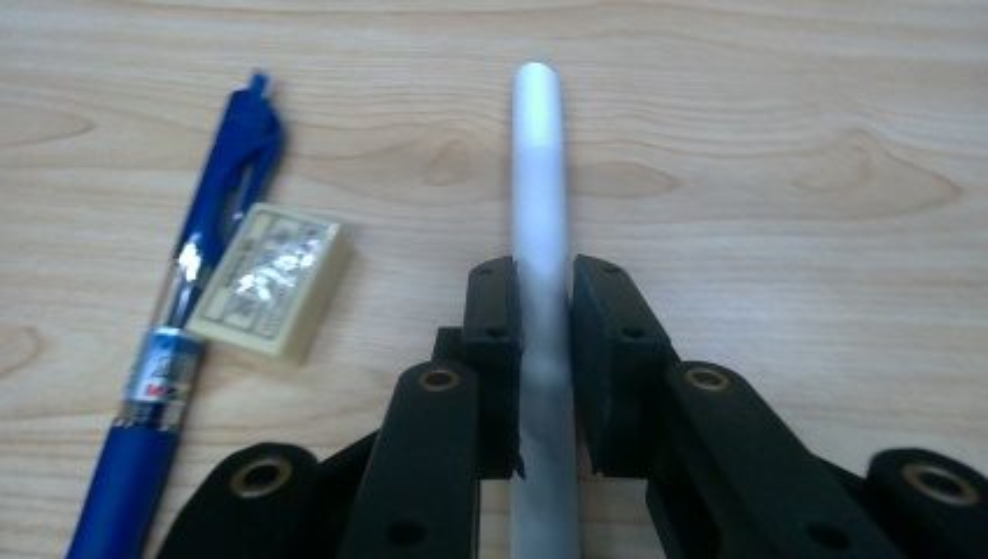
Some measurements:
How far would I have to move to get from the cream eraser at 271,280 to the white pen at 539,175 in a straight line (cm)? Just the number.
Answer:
6.1
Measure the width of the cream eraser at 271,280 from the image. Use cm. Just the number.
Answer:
2.4
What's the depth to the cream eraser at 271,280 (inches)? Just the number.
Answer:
4.2
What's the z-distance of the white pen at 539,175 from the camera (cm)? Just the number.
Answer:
10.9
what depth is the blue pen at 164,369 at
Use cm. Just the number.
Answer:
10.3
